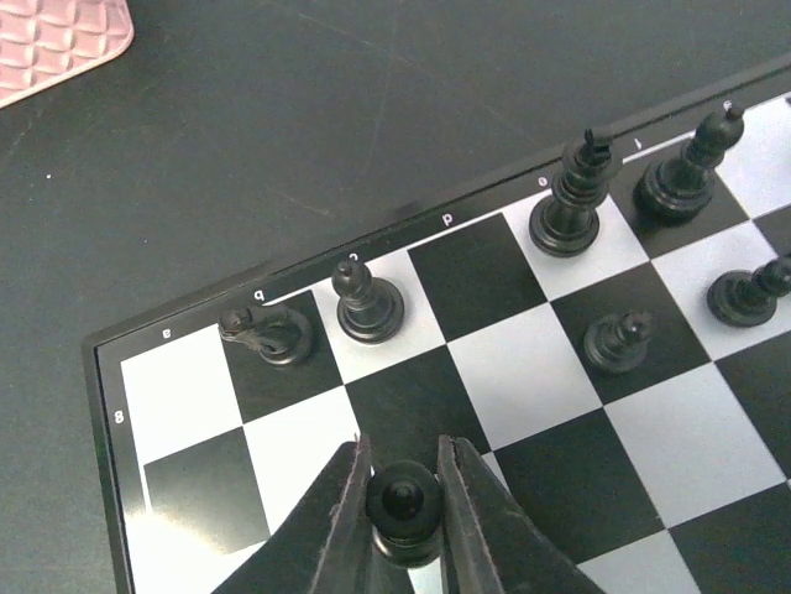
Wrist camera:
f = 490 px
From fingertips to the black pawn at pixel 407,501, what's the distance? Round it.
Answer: About 1 cm from the black pawn at pixel 407,501.
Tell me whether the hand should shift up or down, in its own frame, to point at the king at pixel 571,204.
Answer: In the tool frame, pointing straight at the king at pixel 571,204 requires the gripper to move up.
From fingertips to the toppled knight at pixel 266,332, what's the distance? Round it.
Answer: About 5 cm from the toppled knight at pixel 266,332.
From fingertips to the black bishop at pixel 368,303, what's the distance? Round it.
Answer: About 4 cm from the black bishop at pixel 368,303.
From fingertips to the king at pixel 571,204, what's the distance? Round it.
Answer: About 7 cm from the king at pixel 571,204.
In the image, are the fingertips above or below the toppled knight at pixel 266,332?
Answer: In the image, the fingertips are below the toppled knight at pixel 266,332.
